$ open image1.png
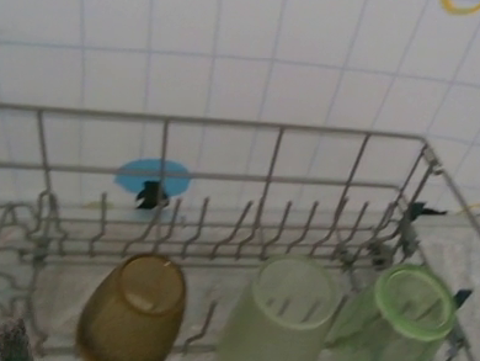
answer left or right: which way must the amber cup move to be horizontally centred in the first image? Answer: Right.
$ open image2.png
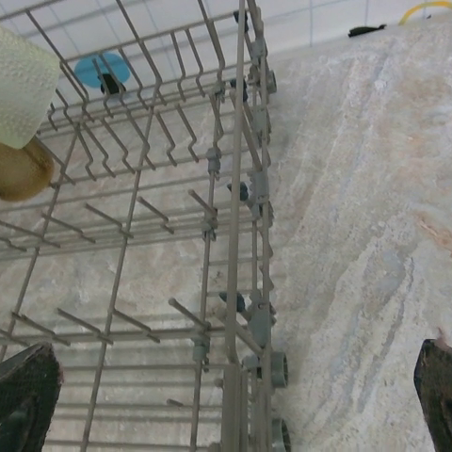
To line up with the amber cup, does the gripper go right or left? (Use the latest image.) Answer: Left.
